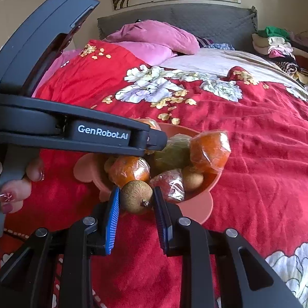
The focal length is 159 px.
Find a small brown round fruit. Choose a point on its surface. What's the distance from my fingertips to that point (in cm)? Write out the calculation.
Where the fingertips would meet: at (137, 195), depth ~ 12.9 cm
Small brown round fruit: at (136, 200), depth ~ 10.5 cm
Ahead = object depth - fingertip depth = 10.5 - 12.9 = -2.4 cm
Right of the fingertips ~ -0.1 cm
Down from the fingertips ~ -0.4 cm
Distance = sqrt(ahead**2 + right**2 + down**2) = sqrt((-2.4)**2 + (-0.1)**2 + (-0.4)**2) = 2.4 cm
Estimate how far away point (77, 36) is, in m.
2.059
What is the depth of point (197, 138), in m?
0.132
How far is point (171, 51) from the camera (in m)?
0.803
